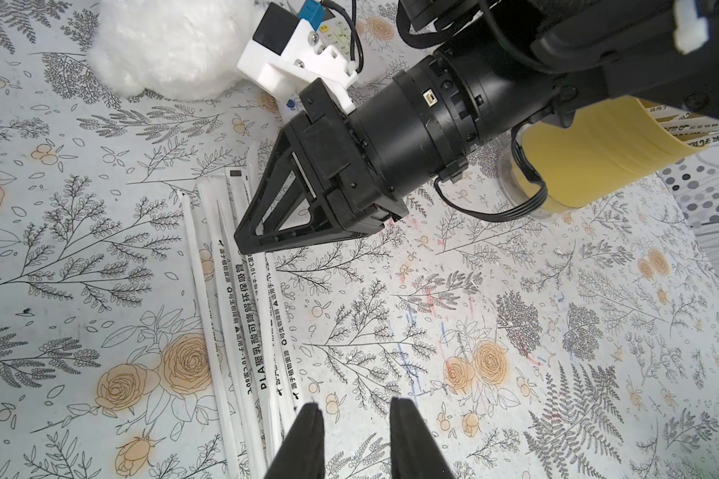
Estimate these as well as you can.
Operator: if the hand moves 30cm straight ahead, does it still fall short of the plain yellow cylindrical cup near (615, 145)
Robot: no
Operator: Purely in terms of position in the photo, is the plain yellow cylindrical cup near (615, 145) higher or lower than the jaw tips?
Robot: higher
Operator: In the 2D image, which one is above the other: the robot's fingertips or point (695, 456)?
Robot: the robot's fingertips
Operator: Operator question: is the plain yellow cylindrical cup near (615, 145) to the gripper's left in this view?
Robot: no
